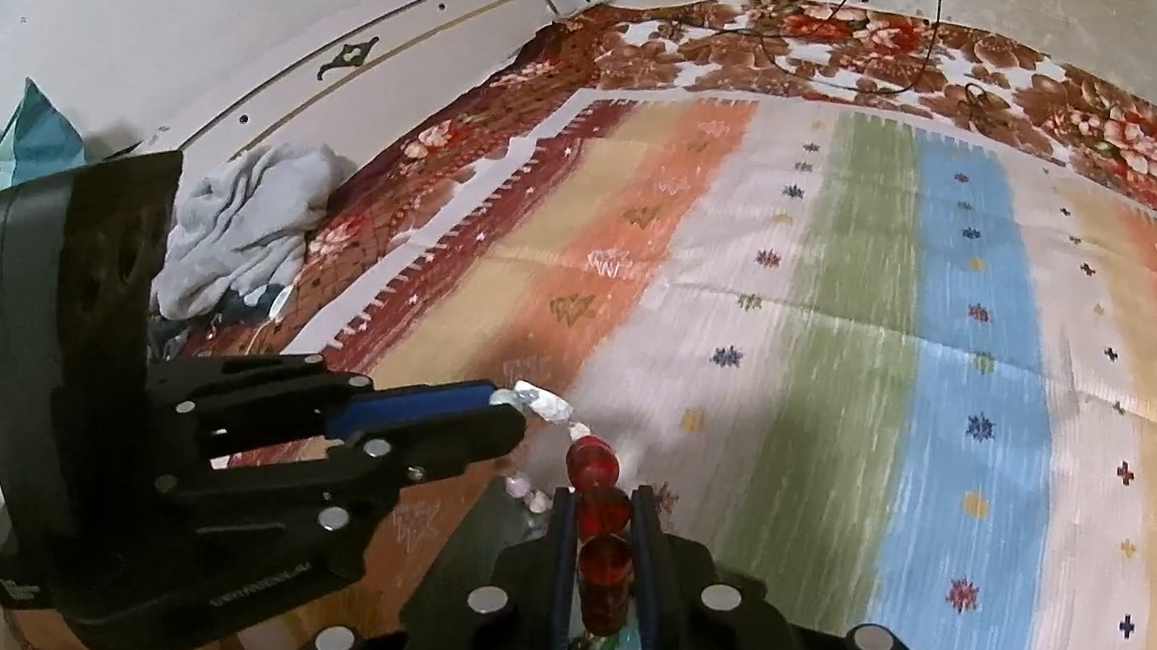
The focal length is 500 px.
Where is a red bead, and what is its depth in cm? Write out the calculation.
Position in the image: (590, 462)
Endpoints: (566, 467), (616, 457)
Span in pixels = √((616 - 566)² + (467 - 457)²) = 51 px
Actual span ≈ 1.3 cm
Distance from the camera = focal length · actual span / span in pixels = 500 · 1.3 / 51 = 12.7 cm
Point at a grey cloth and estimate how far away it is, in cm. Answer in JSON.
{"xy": [240, 228], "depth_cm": 48.9}
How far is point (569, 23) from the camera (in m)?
0.902
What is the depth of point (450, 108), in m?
0.796
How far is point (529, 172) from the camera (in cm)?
58.5
